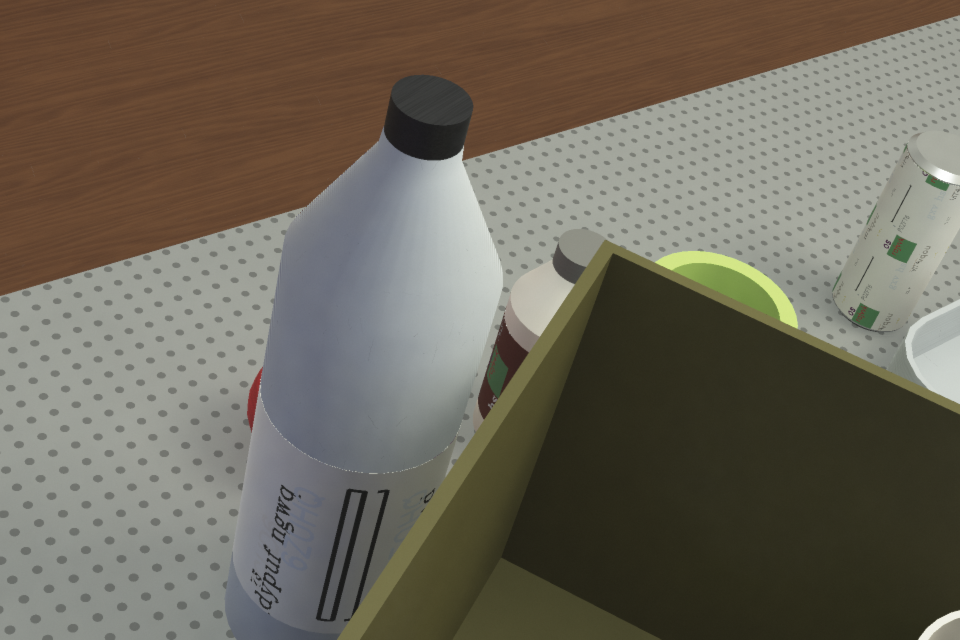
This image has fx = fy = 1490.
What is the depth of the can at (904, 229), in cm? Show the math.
Real size ≈ 5.1 cm
Edges: (872, 213), (946, 250)
Size in pixels = √((946 - 872)² + (250 - 213)²) = 83 px
Distance = focal length × real size / size in pixels = 1490 × 5.1 / 83 = 91.6 cm
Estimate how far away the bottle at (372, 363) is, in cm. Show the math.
Real size ≈ 8.5 cm
Edges: (266, 346), (473, 380)
Size in pixels = √((473 - 266)² + (380 - 346)²) = 210 px
Distance = focal length × real size / size in pixels = 1490 × 8.5 / 210 = 60.3 cm
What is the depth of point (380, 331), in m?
0.555
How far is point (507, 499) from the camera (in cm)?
69.0
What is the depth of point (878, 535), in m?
0.669
